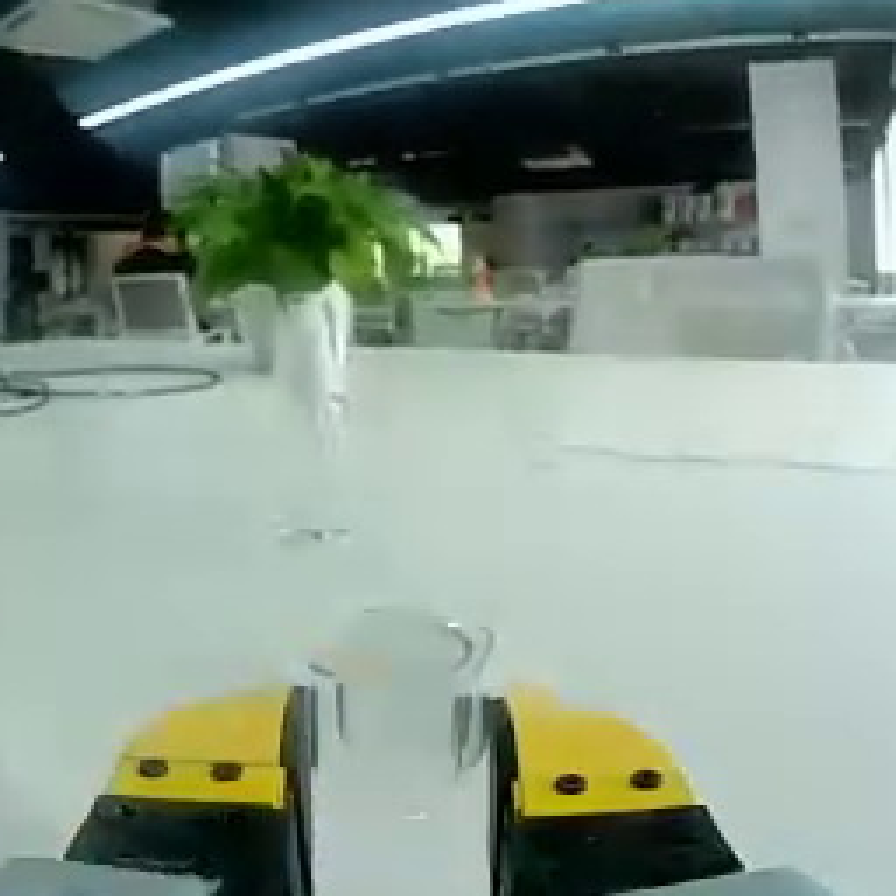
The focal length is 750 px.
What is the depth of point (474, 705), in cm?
10.6
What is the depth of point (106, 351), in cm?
150.5
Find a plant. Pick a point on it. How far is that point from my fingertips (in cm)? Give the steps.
Where the fingertips would meet: at (487, 646), depth ≈ 12.8 cm
Plant: at (295, 229), depth ≈ 95.4 cm
Ahead = object depth − fingertip depth = 95.4 − 12.8 = 82.6 cm
Right of the fingertips ≈ -18.1 cm
Down from the fingertips ≈ -20.4 cm
Straight-line distance = √(ahead² + right² + down²) = √(82.6² + (-18.1)² + (-20.4)²) = 87.0 cm
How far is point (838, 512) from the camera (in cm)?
36.0
